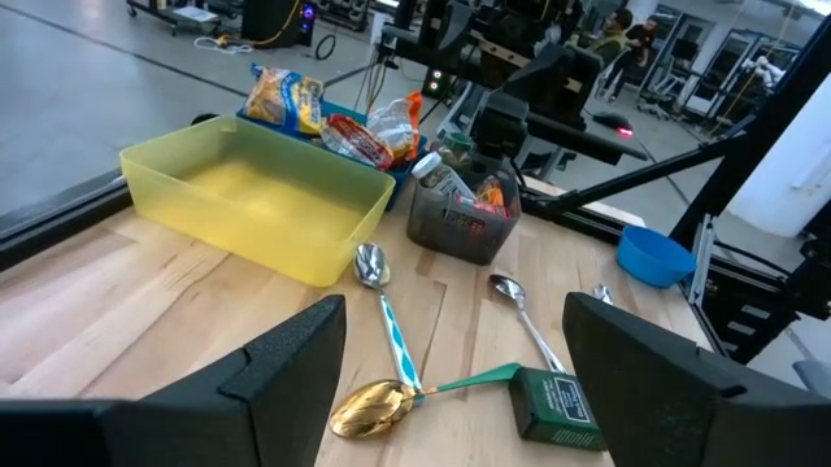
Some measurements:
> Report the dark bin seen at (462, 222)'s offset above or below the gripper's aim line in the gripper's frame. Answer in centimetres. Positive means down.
11
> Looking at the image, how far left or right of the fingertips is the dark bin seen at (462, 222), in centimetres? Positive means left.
-4
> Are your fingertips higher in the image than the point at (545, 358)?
yes
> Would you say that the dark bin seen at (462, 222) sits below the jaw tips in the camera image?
no
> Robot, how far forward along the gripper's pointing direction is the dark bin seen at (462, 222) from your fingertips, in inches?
16
